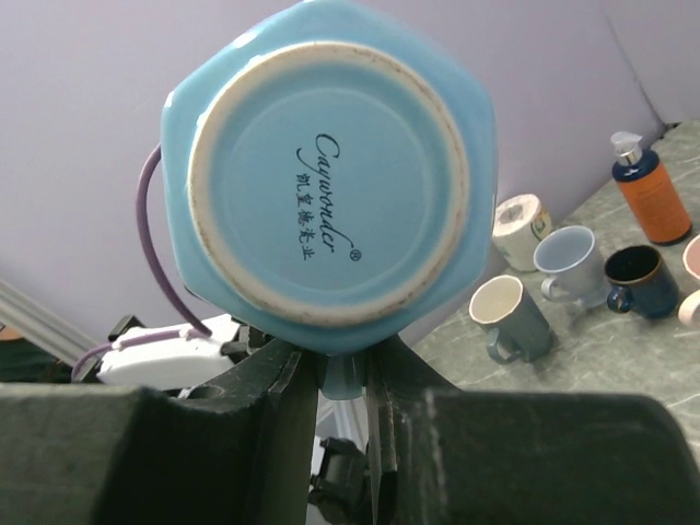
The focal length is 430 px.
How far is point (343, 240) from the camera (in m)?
0.072
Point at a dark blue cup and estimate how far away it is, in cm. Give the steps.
Position in the image: (645, 289)
Opposite edges: (639, 245), (644, 317)
Size in the image = sqrt((644 - 639)**2 + (317 - 245)**2) = 72 px
Actual size ~ 9.0 cm
Distance from the camera = focal length * actual size / size in the image = 430 * 9.0 / 72 = 53.8 cm
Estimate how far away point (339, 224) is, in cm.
7.1
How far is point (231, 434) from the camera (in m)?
0.047
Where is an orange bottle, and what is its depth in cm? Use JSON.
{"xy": [640, 174], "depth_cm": 54.0}
